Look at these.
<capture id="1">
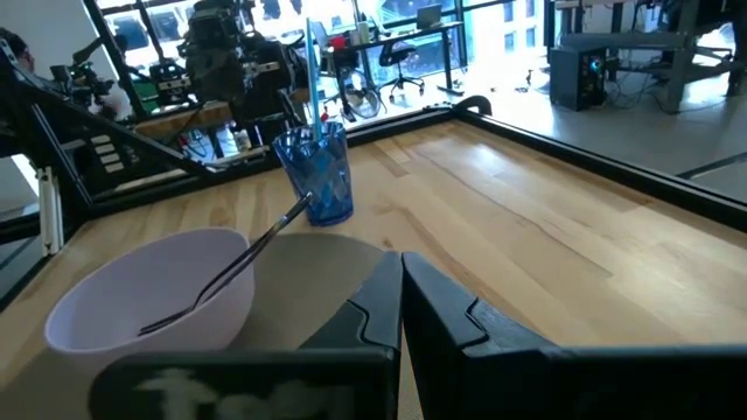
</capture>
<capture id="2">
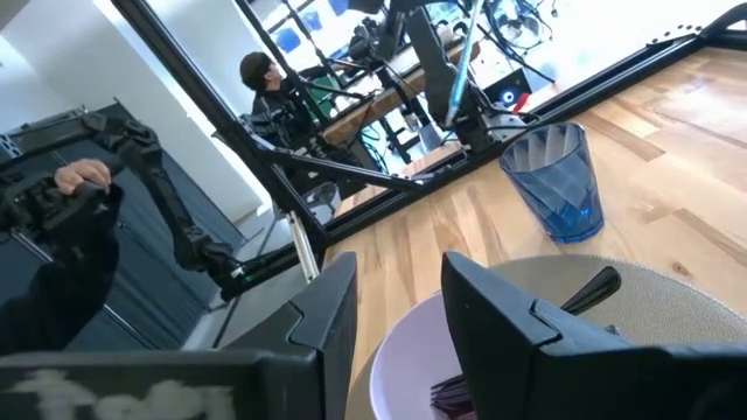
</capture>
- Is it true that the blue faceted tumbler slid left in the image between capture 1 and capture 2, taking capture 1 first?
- No.
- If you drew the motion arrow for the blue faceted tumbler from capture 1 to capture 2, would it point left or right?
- Right.
